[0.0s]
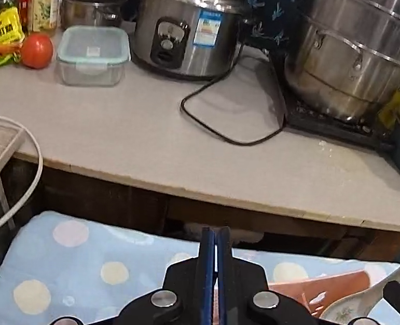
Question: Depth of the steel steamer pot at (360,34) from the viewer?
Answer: 50.3 centimetres.

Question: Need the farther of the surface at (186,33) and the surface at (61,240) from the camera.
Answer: The surface at (186,33).

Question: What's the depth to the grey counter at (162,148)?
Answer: 51.3 centimetres.

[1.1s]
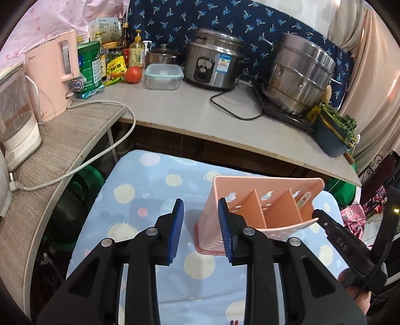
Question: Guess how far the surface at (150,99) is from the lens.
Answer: 47.2 centimetres.

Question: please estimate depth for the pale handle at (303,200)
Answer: 21.4 centimetres.

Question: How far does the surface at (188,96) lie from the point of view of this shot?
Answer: 52.9 centimetres.

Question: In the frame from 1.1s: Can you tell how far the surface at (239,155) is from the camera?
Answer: 57.5 centimetres.

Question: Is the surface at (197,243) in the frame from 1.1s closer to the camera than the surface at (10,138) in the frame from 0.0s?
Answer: Yes.

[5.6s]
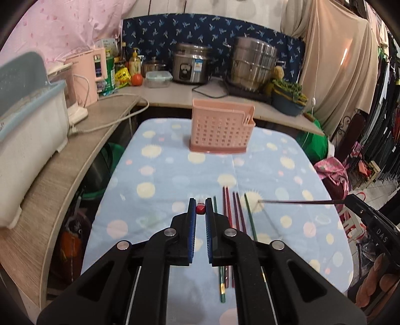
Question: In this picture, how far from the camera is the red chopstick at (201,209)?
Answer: 11.5 centimetres.

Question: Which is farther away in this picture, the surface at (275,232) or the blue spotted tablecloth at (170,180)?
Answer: The blue spotted tablecloth at (170,180).

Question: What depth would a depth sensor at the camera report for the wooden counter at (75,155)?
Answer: 30.2 centimetres.

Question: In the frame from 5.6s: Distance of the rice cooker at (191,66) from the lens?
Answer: 76.9 centimetres.

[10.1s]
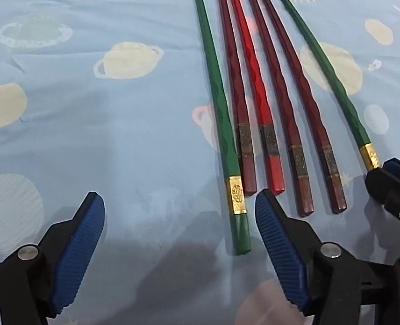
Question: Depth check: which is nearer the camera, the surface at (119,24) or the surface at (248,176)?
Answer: The surface at (248,176).

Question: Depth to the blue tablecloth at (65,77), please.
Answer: 16.4 centimetres.

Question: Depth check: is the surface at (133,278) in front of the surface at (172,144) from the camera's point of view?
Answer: Yes.

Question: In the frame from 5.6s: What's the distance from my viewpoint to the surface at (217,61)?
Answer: 100.9 centimetres.

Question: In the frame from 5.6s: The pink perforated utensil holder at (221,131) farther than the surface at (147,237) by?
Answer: 16.1 centimetres.

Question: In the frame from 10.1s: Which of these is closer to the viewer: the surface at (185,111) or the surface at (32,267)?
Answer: The surface at (32,267).

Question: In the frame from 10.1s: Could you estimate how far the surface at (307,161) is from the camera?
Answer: 16.2 centimetres.

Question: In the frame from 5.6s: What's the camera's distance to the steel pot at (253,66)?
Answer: 68.4 centimetres.

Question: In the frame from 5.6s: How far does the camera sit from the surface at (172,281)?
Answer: 21.0 centimetres.

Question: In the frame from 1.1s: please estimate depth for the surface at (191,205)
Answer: 29.2 centimetres.

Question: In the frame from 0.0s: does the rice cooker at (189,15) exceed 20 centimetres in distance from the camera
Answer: Yes.

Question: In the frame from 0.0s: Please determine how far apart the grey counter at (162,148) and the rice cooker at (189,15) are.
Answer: 27.8 centimetres.

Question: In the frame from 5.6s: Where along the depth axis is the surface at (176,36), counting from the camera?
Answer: 84.1 centimetres.

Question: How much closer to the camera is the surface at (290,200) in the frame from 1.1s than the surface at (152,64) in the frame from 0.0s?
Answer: 46.8 centimetres.

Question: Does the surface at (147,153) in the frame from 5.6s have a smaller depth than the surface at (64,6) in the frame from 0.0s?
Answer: Yes.

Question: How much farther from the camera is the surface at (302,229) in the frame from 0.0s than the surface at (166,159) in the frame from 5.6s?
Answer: 25.9 centimetres.

